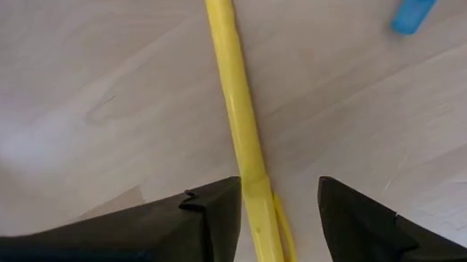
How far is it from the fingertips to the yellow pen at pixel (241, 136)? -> ~2.3cm.
